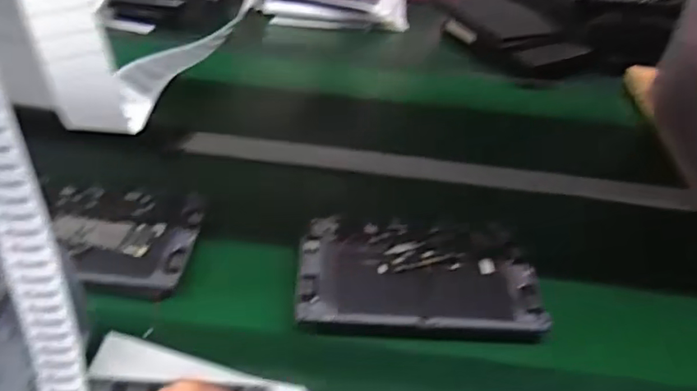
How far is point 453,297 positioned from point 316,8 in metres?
0.782

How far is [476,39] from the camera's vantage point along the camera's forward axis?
3.624ft

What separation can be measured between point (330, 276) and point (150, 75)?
29.2 cm

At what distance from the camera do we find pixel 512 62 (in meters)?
1.071

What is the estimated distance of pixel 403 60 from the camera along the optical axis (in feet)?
3.923

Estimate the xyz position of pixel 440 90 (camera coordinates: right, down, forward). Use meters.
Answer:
(0.188, -0.213, 1.168)

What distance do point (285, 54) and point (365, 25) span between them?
181mm

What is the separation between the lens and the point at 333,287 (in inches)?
23.07

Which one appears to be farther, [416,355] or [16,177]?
[416,355]

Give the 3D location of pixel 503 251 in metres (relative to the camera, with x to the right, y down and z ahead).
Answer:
(0.174, 0.063, 0.645)

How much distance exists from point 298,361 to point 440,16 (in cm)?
87.5

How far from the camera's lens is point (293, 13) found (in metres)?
1.186

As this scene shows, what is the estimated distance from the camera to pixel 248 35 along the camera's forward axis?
47.39 inches

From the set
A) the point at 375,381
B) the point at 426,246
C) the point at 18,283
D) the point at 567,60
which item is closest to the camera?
the point at 18,283

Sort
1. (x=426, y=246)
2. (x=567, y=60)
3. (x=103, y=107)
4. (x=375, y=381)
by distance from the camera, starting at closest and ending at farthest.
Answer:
1. (x=103, y=107)
2. (x=375, y=381)
3. (x=426, y=246)
4. (x=567, y=60)

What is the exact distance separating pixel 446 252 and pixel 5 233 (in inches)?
16.82

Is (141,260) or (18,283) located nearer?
(18,283)

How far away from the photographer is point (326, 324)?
1.811 feet

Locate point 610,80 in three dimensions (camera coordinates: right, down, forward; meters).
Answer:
(0.472, -0.207, 1.034)

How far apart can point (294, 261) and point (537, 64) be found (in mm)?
681

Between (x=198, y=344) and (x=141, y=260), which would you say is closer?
(x=198, y=344)

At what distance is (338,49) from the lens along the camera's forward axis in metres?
1.211

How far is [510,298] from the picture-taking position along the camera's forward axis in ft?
1.951
